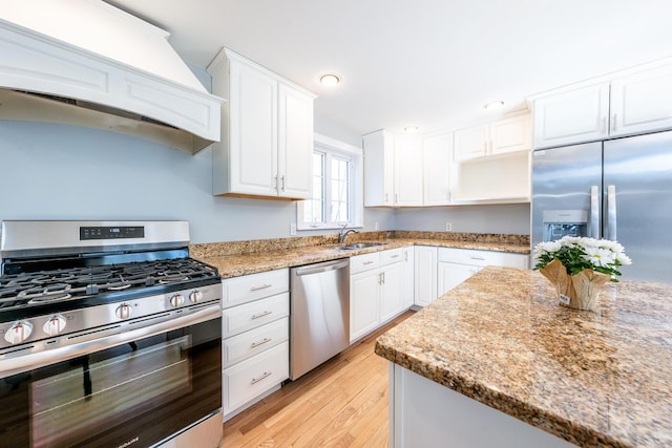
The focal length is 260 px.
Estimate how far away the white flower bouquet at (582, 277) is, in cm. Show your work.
Opposite edges: (533, 261), (631, 261)
Actual size ≈ 31.8 cm
Size in the image = 631 - 533 = 98 px
Depth = focal length × actual size / size in the image = 260 × 31.8 / 98 = 84.4 cm
